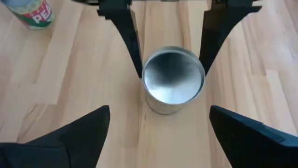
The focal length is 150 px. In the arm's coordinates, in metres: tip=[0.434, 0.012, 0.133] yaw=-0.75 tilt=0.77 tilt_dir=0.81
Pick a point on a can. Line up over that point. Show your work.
Can: at (173, 80)
Going straight down, the gripper lands at: (152, 133)
Gap right in the image ≈ 0.017 m
Gap up in the image ≈ 0.043 m
Image right, in the arm's axes = (cos(yaw), sin(yaw)) = (cos(-0.75), sin(-0.75)) = (0.732, -0.682)
Image up, in the arm's axes = (-sin(yaw), cos(yaw)) = (0.682, 0.732)
Move = gap right · image right + gap up · image up = 0.017 · (0.732, -0.682) + 0.043 · (0.682, 0.732) = (0.042, 0.020) m
Goal = tip + move = (0.434, 0.012) + (0.042, 0.020) = (0.476, 0.032) m
Distance to move = √(0.042² + 0.020²) = 0.047 m
Lined up before the move (within 0.02 m)? 0.047 ≥ 0.02, so no
